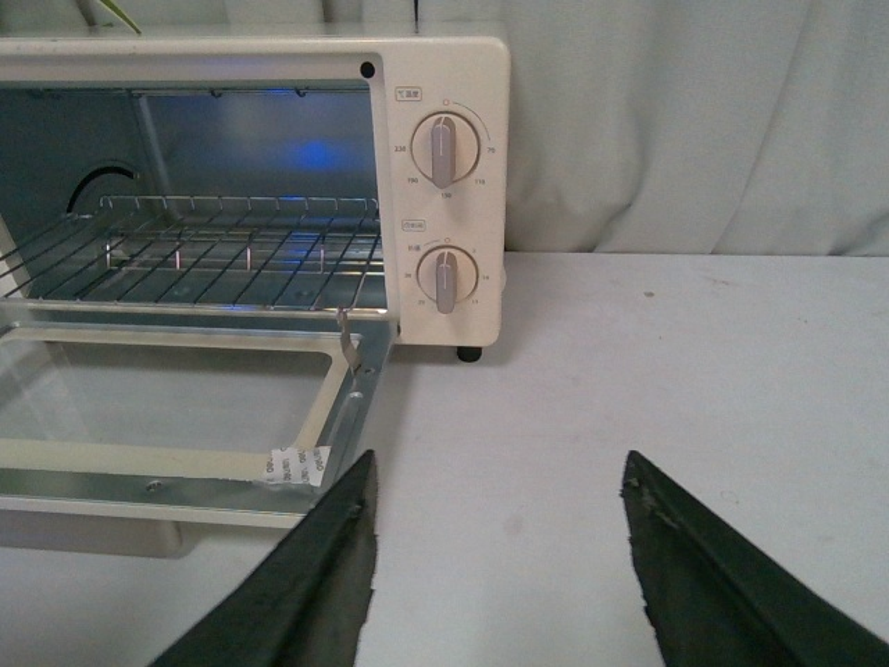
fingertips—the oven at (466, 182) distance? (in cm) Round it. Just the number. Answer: 23
